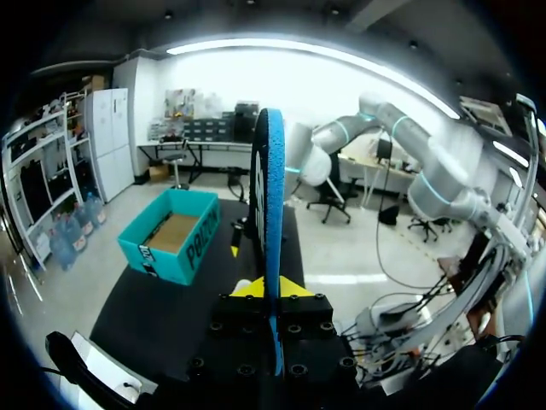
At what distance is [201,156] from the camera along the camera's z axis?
3238 millimetres

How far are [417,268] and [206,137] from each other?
3650mm

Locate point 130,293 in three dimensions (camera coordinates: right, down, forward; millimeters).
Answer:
(-507, 296, 437)

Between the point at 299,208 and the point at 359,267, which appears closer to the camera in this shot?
the point at 359,267

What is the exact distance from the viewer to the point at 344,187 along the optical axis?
2313 mm

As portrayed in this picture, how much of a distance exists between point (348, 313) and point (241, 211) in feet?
3.92

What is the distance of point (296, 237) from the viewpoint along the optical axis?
0.84 meters

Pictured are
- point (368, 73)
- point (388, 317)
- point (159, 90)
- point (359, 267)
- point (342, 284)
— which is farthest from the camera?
point (159, 90)

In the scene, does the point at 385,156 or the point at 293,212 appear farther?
the point at 385,156

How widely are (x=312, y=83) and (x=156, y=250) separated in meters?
3.25

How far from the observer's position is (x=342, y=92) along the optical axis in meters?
2.53

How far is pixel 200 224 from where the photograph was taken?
0.62 meters

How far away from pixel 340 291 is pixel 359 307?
24.1cm

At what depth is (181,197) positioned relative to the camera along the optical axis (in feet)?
2.64

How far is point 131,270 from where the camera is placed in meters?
0.52

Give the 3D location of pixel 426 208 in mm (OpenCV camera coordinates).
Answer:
(368, -2, 317)

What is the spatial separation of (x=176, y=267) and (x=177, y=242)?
0.811 ft

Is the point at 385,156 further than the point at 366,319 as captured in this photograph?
Yes

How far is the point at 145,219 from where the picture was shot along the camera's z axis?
625 mm

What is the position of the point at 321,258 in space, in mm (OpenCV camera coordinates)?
(495, 507, 1793)

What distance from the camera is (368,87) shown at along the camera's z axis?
2.41 m

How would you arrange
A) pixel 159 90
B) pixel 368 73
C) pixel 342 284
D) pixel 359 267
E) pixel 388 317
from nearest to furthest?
1. pixel 388 317
2. pixel 342 284
3. pixel 359 267
4. pixel 368 73
5. pixel 159 90

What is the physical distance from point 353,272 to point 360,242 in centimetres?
56.6
